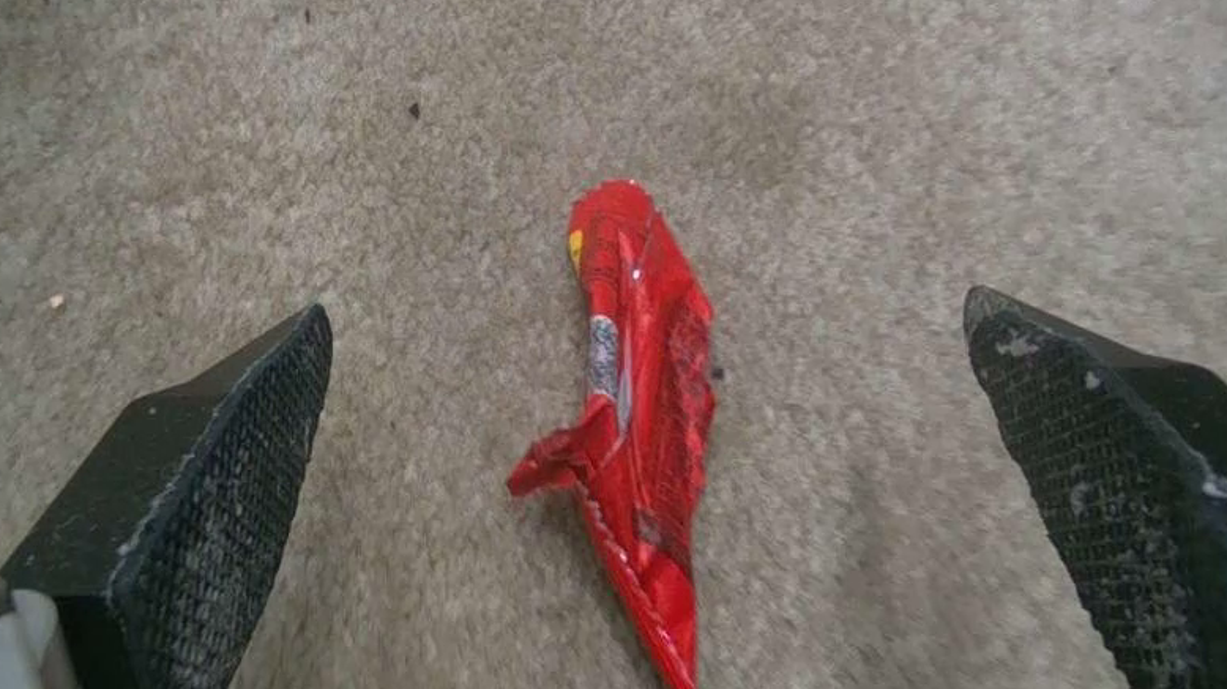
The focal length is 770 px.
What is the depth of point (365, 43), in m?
0.182
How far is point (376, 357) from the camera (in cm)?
15.8
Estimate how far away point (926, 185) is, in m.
0.177
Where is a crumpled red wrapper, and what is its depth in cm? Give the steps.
Pixel: (637, 434)
Endpoints: (535, 442), (707, 451)
Span in pixels = √((707 - 535)² + (451 - 442)²) = 172 px
True span ≈ 3.4 cm
Distance from the camera = focal length × true span / span in pixels = 770 × 3.4 / 172 = 15.2 cm
